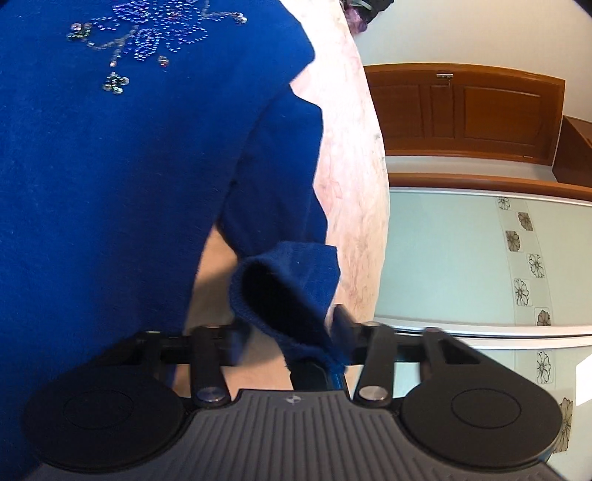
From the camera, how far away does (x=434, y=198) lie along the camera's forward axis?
128.4cm

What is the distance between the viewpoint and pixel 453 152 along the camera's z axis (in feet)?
6.965

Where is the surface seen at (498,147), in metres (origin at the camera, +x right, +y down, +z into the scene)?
(1.854, -0.895, 1.871)

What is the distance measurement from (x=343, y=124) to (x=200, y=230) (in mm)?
306

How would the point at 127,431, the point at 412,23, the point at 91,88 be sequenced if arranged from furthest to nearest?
the point at 412,23 > the point at 91,88 > the point at 127,431

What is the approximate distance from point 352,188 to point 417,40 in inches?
78.47

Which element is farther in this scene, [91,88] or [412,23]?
[412,23]

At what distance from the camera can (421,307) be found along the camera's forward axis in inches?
41.67

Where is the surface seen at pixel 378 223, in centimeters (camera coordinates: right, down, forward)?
(19.3, -5.1, 60.1)

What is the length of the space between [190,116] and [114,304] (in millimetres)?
90

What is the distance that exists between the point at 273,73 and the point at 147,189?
0.405 feet

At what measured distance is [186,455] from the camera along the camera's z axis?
0.038 metres

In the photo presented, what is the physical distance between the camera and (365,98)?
47.3cm

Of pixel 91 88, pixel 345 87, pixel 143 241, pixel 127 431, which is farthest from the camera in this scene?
pixel 345 87

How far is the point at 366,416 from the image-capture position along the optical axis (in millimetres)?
51

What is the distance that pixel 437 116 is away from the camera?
1.918m

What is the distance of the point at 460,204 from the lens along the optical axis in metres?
1.202

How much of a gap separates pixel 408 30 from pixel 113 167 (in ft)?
7.427

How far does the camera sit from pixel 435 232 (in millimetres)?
1207

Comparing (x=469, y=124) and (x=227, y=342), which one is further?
(x=469, y=124)

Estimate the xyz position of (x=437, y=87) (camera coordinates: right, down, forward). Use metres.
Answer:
(1.147, -1.259, 1.707)

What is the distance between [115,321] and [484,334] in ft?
3.870
